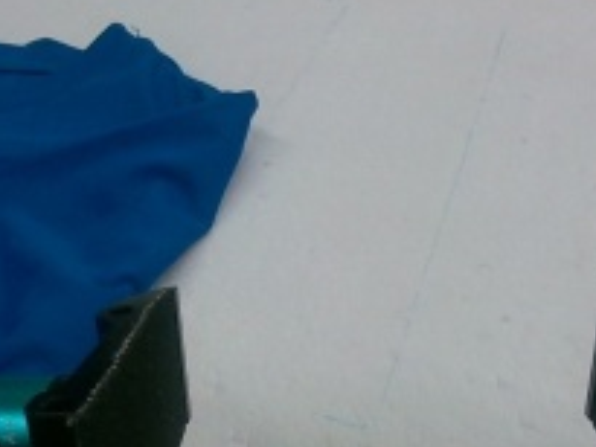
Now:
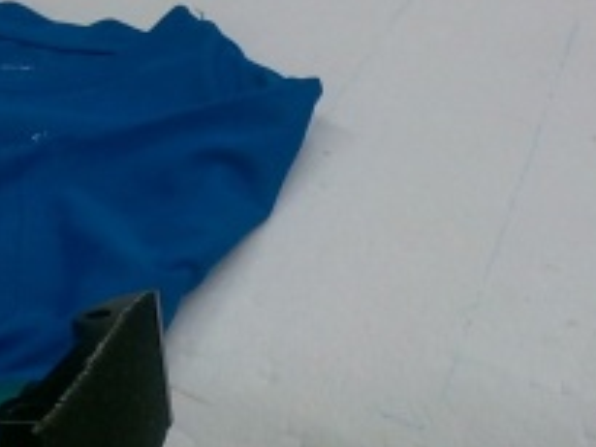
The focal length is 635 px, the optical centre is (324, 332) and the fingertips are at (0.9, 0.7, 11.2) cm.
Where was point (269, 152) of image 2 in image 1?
[208, 166]
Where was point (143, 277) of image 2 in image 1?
[87, 294]
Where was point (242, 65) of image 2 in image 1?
[179, 80]
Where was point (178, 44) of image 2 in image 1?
[115, 62]
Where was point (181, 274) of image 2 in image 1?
[124, 290]
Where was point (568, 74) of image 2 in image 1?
[497, 78]
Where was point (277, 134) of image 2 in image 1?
[215, 148]
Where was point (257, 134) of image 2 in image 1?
[195, 149]
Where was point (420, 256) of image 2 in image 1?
[359, 261]
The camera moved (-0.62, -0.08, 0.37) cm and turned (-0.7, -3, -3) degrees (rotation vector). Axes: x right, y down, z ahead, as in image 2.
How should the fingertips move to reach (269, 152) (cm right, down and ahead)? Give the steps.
In image 1: (208, 166)
Lens distortion: small
With the camera's turn undone = (208, 166) rotated by (0.7, 3, 3) degrees = (251, 154)
Parallax in x = 251 - 269 = -18 px
Pixels from centre = 251 - 324 = -73 px
Depth = (focal length * move right - pixels from centre * move ahead) / parallax = (635 * (-0.62) - (-73) * 0.37) / (-18) = (-393.7 - (-27.01)) / (-18) = -366.69 / (-18) = 20.4 cm
Right of the camera = (x - centre x) * depth / focal length = (269 - 324) * 20.4 / 635 = -1.8 cm
Down from the camera = (y - centre y) * depth / focal length = (152 - 332) * 20.4 / 635 = -5.8 cm
From the fingertips = (right, down, depth) - fingertips = (-1.8, -5.8, 20.4) - (0.9, 0.7, 11.2) = (-2.7, -6.5, 9.2) cm
Between the fingers? no
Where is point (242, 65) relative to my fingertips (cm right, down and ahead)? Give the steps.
In image 1: (179, 80)
Lens distortion: small
With the camera's turn undone = (179, 80) rotated by (0.7, 3, 3) degrees = (226, 67)
Parallax in x = 226 - 242 = -16 px
Pixels from centre = 226 - 324 = -98 px
Depth = (focal length * move right - pixels from centre * move ahead) / parallax = (635 * (-0.62) - (-98) * 0.37) / (-16) = (-393.7 - (-36.26)) / (-16) = -357.44 / (-16) = 22.3 cm
Right of the camera = (x - centre x) * depth / focal length = (242 - 324) * 22.3 / 635 = -2.9 cm
Down from the camera = (y - centre y) * depth / focal length = (65 - 332) * 22.3 / 635 = -9.4 cm
From the fingertips = (right, down, depth) - fingertips = (-2.9, -9.4, 22.3) - (0.9, 0.7, 11.2) = (-3.8, -10.1, 11.1) cm
Between the fingers? no
